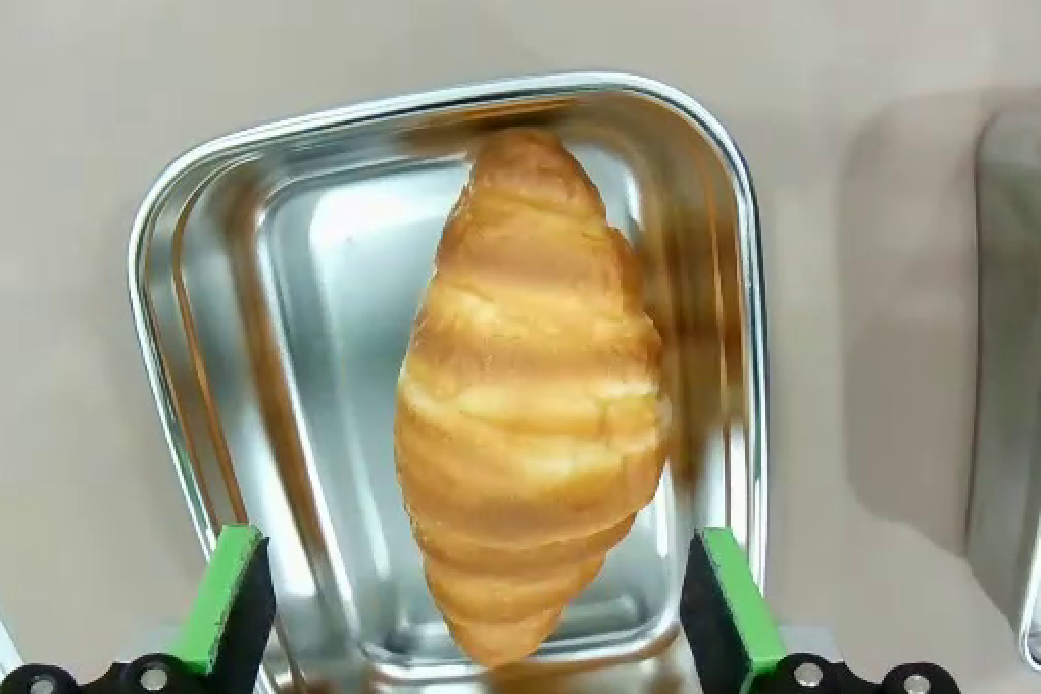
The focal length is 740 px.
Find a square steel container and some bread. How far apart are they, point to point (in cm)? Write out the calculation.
Square steel container: at (225, 343), depth ≈ 17.2 cm
Bread: at (531, 392), depth ≈ 16.0 cm
Offset across the image ≈ 7.4 cm
Depth offset = 17.2 − 16.0 = 1.2 cm
Straight-line distance = √(offset across the image² + depth offset²) = √(7.4² + 1.2²) = 7.5 cm
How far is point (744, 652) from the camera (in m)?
0.097
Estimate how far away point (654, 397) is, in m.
0.170
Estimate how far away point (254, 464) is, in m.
0.181
